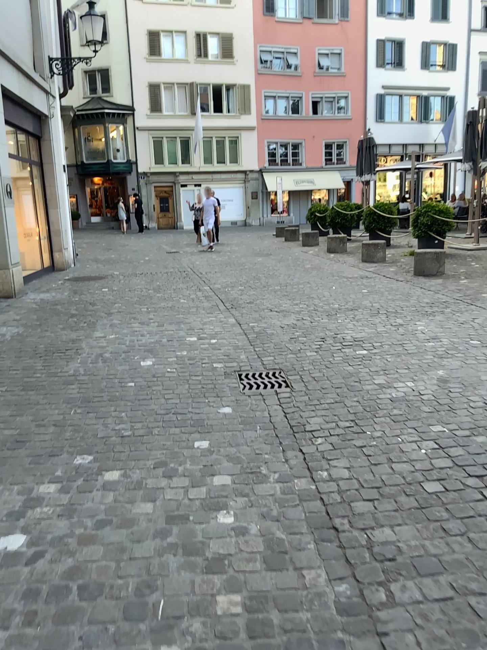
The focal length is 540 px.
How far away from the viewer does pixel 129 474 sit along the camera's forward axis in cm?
268

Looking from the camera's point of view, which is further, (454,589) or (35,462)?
(35,462)

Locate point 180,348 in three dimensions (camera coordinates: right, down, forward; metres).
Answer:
(-0.58, 0.28, 4.97)

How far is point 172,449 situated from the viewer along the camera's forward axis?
2.95 m

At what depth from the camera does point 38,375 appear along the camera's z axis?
167 inches

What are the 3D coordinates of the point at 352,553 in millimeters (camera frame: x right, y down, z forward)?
(414, 885, 2027)

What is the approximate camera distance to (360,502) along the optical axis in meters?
2.36

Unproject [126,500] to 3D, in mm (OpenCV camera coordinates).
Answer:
(-523, 824, 2439)

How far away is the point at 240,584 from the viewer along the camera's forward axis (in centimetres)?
187

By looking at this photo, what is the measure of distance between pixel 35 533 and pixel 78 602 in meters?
0.52

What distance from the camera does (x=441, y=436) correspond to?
2.95m

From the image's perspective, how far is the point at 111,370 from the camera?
4359 millimetres

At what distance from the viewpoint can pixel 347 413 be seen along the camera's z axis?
132 inches

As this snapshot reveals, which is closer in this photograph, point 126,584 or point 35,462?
point 126,584

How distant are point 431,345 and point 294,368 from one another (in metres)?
1.32

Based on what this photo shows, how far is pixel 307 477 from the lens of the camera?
261cm

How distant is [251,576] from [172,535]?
0.40 metres

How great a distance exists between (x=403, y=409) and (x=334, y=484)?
1.06 m

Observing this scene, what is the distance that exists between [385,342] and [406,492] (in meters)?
2.57

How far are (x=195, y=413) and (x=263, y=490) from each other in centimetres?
105
